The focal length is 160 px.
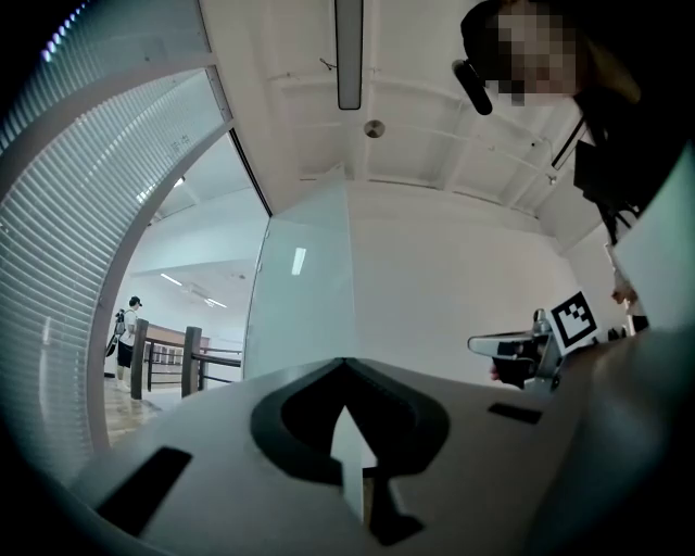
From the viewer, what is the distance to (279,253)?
44.14 inches

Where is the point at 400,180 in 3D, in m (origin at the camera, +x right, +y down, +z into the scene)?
(0.890, -1.585, 2.424)

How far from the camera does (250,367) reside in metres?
0.894

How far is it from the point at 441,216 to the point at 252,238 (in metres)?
2.620

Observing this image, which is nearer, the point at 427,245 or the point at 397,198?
the point at 427,245

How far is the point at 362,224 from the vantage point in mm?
1838

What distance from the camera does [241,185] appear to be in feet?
7.809

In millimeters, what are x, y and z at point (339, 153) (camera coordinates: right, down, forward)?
(-109, -1865, 2150)

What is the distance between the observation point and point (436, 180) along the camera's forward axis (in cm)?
239.3

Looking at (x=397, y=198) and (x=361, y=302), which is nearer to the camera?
(x=361, y=302)

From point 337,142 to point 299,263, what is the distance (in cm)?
214.0

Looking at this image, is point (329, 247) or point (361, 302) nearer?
point (329, 247)

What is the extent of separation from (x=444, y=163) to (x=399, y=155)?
75.2 cm

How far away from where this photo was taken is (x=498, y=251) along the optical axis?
1719 mm

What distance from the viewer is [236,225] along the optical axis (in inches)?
82.31

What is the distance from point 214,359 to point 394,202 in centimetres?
309.6

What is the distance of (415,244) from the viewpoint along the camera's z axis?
1.714 meters
